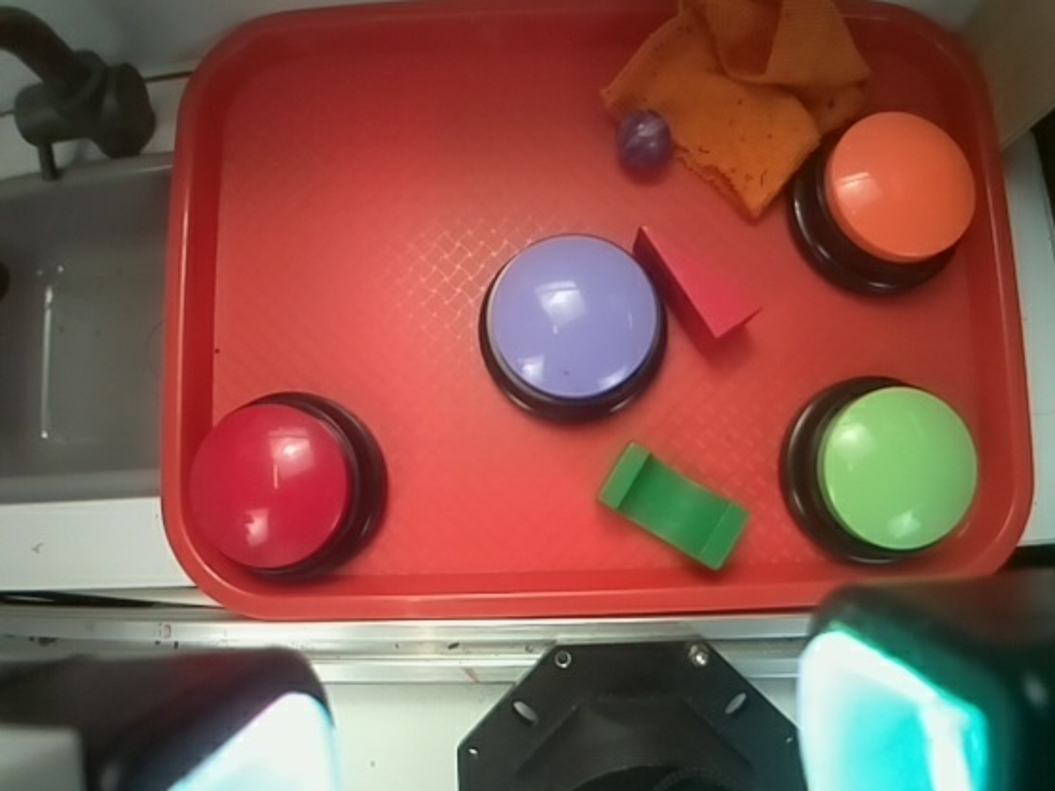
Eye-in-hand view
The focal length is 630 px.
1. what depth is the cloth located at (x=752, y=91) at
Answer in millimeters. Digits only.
289
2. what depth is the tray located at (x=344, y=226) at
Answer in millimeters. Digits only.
301
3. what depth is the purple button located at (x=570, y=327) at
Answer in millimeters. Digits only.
268
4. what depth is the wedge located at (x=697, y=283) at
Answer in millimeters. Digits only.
268
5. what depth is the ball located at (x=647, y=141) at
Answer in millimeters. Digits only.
285
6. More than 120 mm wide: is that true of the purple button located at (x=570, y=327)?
nope
